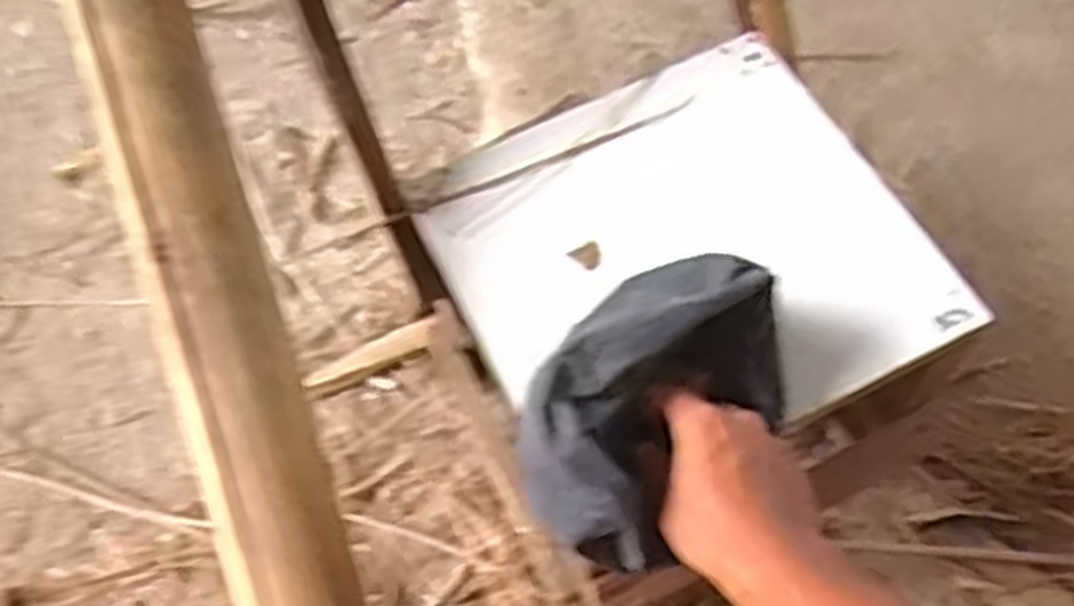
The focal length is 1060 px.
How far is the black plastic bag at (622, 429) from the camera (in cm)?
58.5
